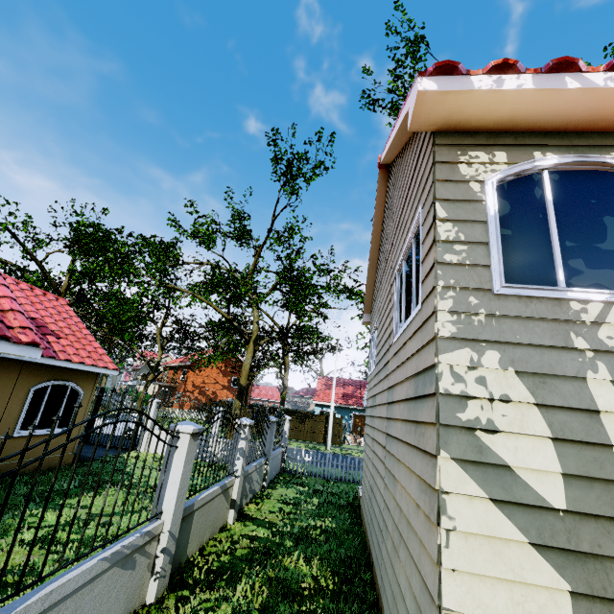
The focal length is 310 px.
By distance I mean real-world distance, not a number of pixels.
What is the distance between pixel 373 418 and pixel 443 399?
5.36 m

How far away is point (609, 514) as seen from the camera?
2.26 meters

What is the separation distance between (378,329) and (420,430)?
514 centimetres

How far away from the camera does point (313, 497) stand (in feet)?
34.4

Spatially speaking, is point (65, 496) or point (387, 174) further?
point (387, 174)

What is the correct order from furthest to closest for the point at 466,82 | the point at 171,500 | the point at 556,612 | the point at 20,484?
the point at 20,484, the point at 171,500, the point at 466,82, the point at 556,612

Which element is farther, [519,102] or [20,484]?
[20,484]

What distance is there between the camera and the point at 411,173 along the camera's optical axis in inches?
191

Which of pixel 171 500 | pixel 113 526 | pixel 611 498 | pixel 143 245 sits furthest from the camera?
pixel 143 245

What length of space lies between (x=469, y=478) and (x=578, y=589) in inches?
35.9

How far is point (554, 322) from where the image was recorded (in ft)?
9.02

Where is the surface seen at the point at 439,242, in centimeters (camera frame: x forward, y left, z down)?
(312, -135, -66)

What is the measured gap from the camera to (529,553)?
225cm

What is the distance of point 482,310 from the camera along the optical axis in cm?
284

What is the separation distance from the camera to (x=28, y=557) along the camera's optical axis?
8.59ft

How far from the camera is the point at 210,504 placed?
6309 millimetres

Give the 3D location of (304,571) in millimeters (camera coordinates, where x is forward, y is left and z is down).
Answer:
(5660, 44, 4873)

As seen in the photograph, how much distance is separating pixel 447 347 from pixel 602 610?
1986 millimetres

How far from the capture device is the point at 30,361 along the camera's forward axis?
8812mm

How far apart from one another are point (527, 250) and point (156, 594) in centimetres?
645

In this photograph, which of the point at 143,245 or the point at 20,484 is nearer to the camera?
the point at 20,484

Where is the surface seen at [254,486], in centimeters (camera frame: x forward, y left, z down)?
(965, 164, 565)

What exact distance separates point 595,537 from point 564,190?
3116mm
